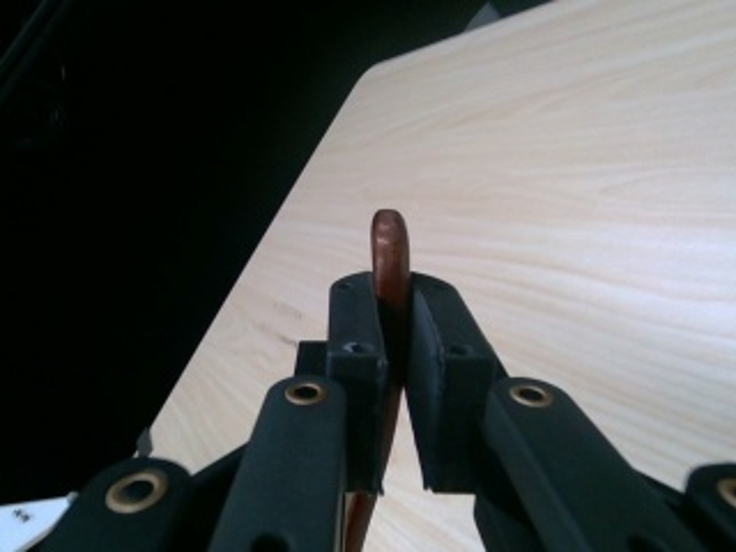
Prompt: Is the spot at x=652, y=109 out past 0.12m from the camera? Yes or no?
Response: Yes.

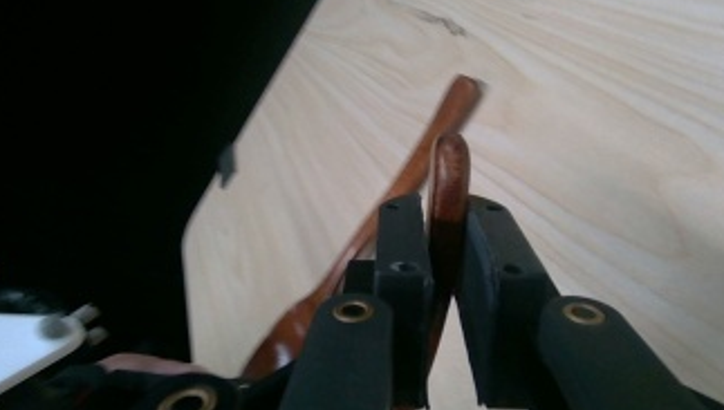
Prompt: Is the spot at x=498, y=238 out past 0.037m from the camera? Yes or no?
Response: Yes.

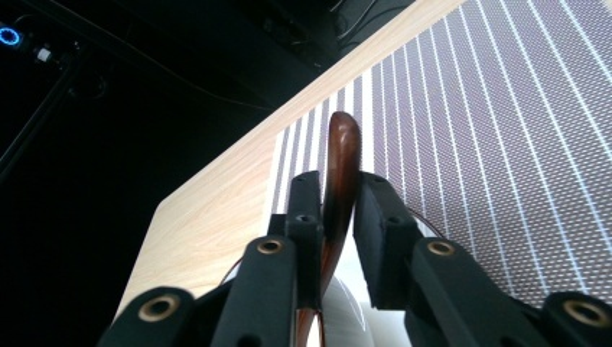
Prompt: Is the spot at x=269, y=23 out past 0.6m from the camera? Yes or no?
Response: Yes.

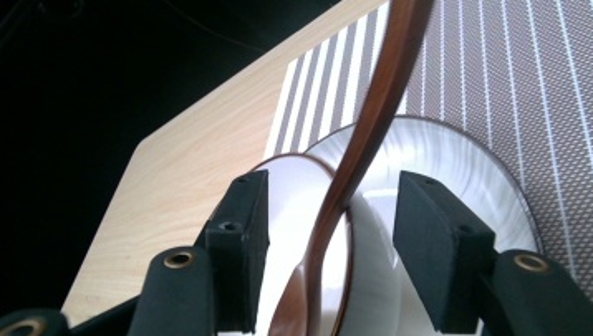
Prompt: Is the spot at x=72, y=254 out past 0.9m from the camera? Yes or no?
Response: Yes.

